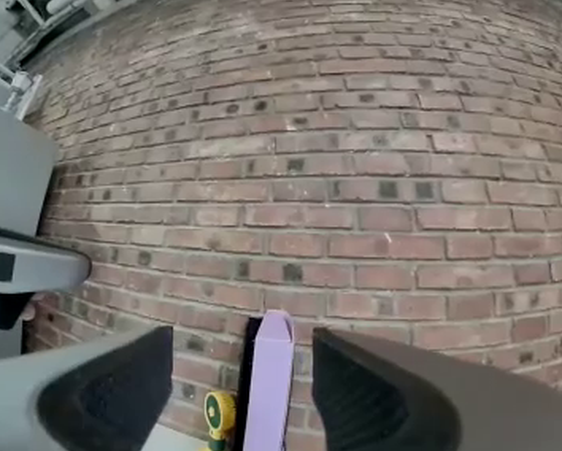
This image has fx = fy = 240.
Checking: how far is the spot at (51, 208) from my camera right now? Report lengths in cm.
62.4 centimetres
How much distance separates the camera from the spot at (45, 119)? Report lengths in cm.
75.6 centimetres
I want to know how far the spot at (402, 229) is from the camera. Report lengths in cm.
48.4 centimetres
In terms of distance from the camera, does the spot at (307, 391) exceed the spot at (57, 332)? Reply YES or NO.
NO
In terms of distance from the camera, by what margin does the spot at (219, 205) exceed the spot at (151, 415)? Report lengths in cm.
47.3 centimetres
